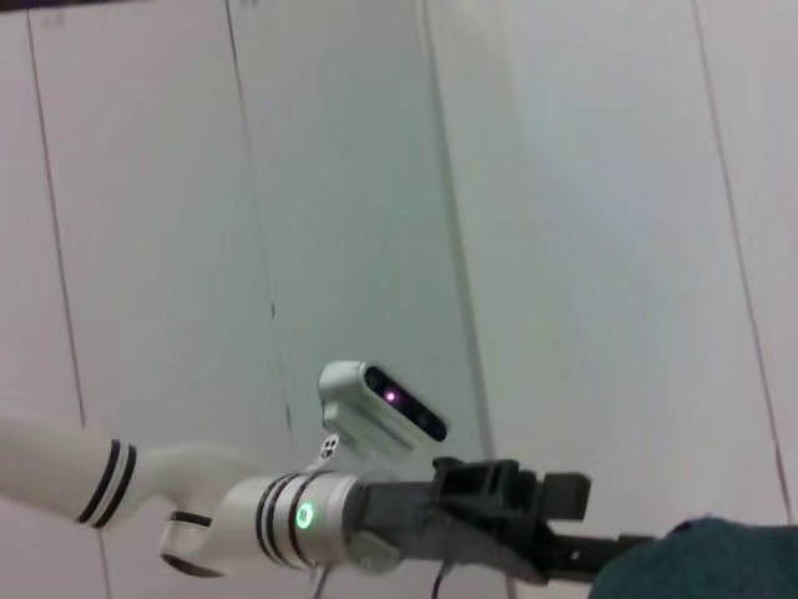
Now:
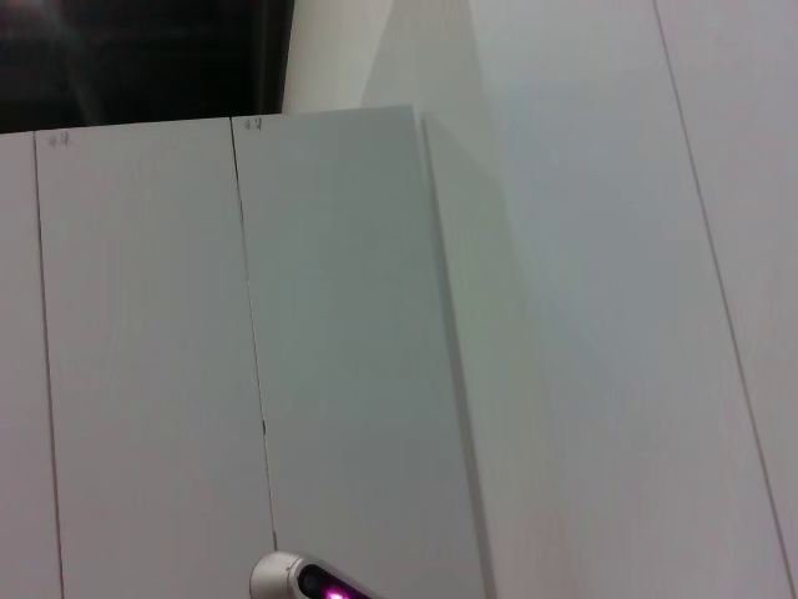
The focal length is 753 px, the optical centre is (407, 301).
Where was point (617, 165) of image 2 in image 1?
[623, 28]
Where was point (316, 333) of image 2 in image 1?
[320, 211]
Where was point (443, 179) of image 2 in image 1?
[444, 52]
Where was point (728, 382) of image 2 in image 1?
[721, 233]
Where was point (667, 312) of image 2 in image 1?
[667, 171]
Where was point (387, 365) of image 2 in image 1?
[390, 241]
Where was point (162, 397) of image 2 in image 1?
[174, 274]
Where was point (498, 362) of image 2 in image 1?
[499, 233]
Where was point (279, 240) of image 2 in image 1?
[281, 118]
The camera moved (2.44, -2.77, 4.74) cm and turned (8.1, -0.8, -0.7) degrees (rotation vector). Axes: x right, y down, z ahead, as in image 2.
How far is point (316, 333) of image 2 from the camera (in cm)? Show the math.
Match in image 1: (320, 211)
Lens distortion: small
Corrected for the turn = (320, 211) rotated by (-8.1, 0.8, 0.7) degrees = (332, 317)
Parallax in x = 332 − 316 = 16 px
Pixels from centre = 332 − 407 = -75 px
Depth = (focal length × move right − pixels from centre × move ahead) / parallax = (753 × 2.44 − (-75) × 4.74) / 16 = (1837.32 − (-355.5)) / 16 = 2192.82 / 16 = 137.1 cm
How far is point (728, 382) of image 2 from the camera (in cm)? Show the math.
Match in image 1: (721, 233)
Lens distortion: small
Corrected for the turn = (721, 233) rotated by (-8.1, 0.8, 0.7) degrees = (733, 344)
Parallax in y = 344 − 382 = -38 px
Pixels from centre = 344 − 301 = 43 px
Depth = (focal length × move down − pixels from centre × move ahead) / parallax = (753 × (-2.77) − 43 × 4.74) / (-38) = (-2085.81 − 203.82) / (-38) = -2289.63 / (-38) = 60.3 cm
